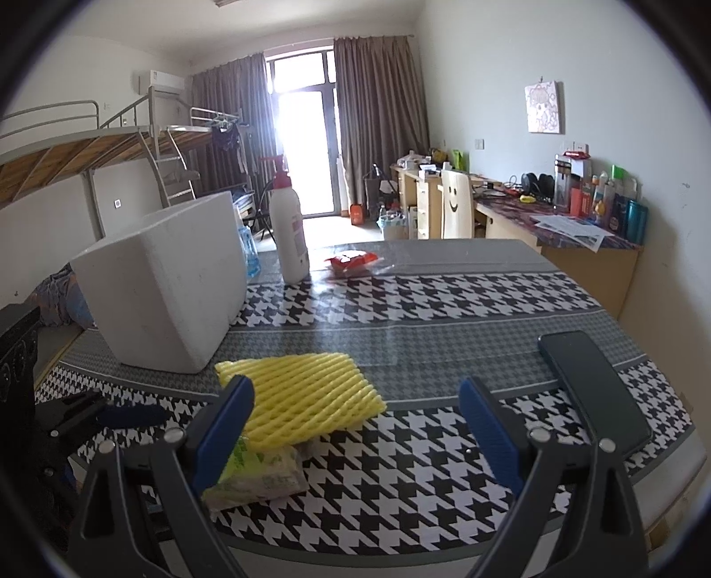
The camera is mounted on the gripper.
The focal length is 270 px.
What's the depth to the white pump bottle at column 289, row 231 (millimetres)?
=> 379 millimetres
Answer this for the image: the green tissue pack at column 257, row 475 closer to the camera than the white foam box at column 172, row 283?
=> yes
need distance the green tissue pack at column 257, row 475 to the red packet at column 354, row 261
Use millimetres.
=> 329 millimetres
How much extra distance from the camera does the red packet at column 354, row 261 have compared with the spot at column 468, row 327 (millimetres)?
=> 119 millimetres
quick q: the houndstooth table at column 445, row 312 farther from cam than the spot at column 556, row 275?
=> no
